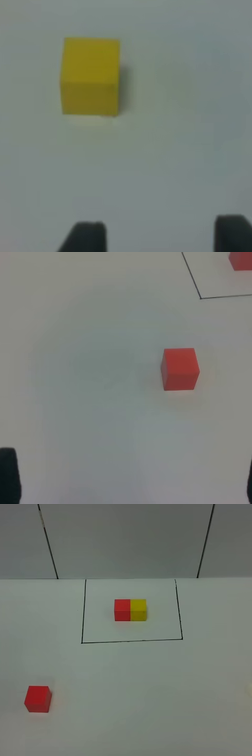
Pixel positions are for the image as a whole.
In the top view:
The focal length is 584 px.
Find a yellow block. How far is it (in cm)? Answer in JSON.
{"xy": [89, 75], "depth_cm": 39.4}
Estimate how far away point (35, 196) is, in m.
0.38
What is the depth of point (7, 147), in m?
0.40
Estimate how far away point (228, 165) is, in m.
0.40
